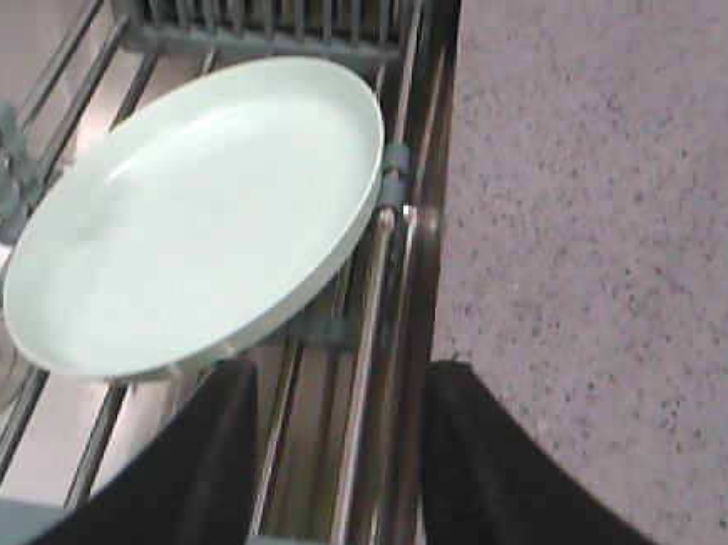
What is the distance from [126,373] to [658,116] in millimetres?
228

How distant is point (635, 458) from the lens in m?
0.239

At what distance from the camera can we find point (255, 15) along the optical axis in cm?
46.9

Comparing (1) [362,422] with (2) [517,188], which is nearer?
(1) [362,422]

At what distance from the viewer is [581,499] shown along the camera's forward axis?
85 mm

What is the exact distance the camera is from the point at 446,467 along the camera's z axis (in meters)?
0.102

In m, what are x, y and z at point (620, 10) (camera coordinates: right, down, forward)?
(0.119, -0.122, 0.381)

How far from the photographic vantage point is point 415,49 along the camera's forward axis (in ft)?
1.358

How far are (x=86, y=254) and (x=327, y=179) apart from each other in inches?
4.80

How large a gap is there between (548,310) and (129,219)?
0.211m

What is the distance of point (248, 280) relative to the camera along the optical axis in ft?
1.083

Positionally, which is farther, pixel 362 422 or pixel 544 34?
pixel 544 34

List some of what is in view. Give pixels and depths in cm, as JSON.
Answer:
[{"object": "plate", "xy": [203, 216], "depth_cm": 37.5}]

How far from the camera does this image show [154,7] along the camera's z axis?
1.546 ft

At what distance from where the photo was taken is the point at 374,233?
1.049ft

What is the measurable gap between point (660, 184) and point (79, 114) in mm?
291

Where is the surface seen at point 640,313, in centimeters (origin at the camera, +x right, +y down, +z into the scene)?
(8.8, 1.3, 27.0)
